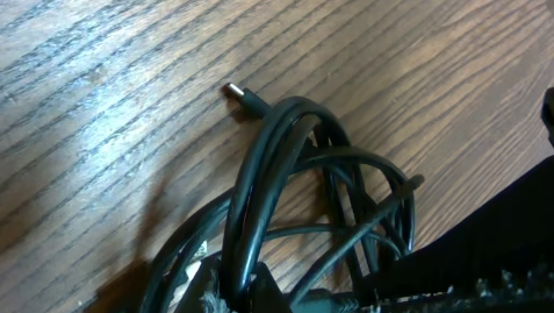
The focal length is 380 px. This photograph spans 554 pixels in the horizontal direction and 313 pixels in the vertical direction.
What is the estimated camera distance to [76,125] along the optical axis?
4.55 inches

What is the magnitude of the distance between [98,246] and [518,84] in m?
0.286

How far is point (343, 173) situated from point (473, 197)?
0.124 metres

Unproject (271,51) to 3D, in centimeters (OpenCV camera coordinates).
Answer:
(-0.3, -4.4, 15.8)

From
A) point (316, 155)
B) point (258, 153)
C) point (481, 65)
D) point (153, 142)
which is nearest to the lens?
point (258, 153)

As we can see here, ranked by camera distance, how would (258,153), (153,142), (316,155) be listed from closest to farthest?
(258,153) < (153,142) < (316,155)

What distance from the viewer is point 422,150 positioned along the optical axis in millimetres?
217

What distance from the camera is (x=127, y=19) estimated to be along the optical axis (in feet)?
0.405

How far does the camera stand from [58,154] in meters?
0.113

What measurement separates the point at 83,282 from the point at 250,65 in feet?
0.327

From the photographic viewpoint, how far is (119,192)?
0.124 meters

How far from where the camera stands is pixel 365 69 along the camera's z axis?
7.48 inches

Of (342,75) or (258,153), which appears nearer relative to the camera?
(258,153)

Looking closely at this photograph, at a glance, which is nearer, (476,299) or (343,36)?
(476,299)

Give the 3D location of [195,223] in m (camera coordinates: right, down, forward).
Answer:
(-0.029, 0.023, 0.130)

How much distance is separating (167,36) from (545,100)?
0.409 ft

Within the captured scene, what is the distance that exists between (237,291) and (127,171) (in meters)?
0.066

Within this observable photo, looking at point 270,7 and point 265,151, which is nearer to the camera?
point 265,151

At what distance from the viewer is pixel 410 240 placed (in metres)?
0.190

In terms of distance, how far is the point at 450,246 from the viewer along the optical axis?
121mm

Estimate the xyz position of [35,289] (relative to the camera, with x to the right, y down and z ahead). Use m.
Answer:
(-0.075, 0.041, 0.110)

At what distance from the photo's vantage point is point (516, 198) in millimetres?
113
